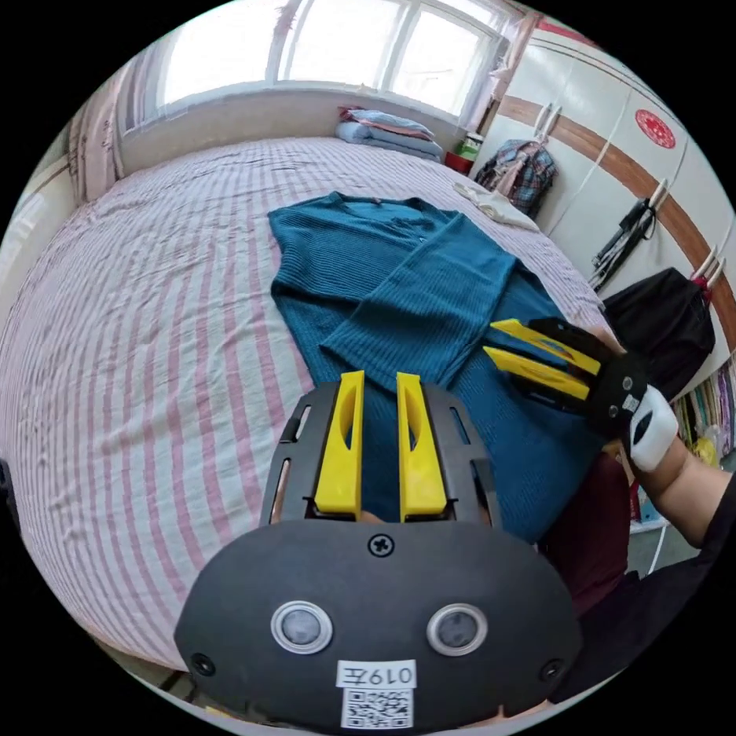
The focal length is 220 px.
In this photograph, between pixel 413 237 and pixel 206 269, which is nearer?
pixel 206 269

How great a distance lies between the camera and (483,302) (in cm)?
40.5

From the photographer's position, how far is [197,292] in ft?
1.005

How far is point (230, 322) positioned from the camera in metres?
0.291

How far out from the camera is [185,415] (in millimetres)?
217

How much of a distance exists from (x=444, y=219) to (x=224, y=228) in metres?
0.645

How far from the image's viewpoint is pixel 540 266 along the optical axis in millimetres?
652

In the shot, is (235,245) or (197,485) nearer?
(197,485)

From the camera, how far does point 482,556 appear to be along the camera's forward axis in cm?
4.0

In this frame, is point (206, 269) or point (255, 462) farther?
point (206, 269)

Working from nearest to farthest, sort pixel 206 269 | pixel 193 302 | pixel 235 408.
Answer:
pixel 235 408 → pixel 193 302 → pixel 206 269

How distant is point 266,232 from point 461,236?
526mm

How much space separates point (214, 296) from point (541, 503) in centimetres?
60.9

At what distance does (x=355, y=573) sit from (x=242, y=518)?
0.703 ft

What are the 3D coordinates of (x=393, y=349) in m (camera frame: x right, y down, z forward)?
(0.035, -0.026, 0.305)

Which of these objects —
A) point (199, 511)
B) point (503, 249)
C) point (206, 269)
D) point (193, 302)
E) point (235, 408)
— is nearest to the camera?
point (199, 511)

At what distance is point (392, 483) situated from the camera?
219mm

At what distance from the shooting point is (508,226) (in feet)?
2.695

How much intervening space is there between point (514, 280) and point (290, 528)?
69.5cm

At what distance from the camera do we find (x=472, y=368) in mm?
318

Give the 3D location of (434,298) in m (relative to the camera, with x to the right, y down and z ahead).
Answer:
(0.114, -0.120, 0.360)

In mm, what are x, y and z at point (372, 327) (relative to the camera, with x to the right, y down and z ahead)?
(7, -59, 318)

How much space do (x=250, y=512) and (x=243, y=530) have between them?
2.2 centimetres
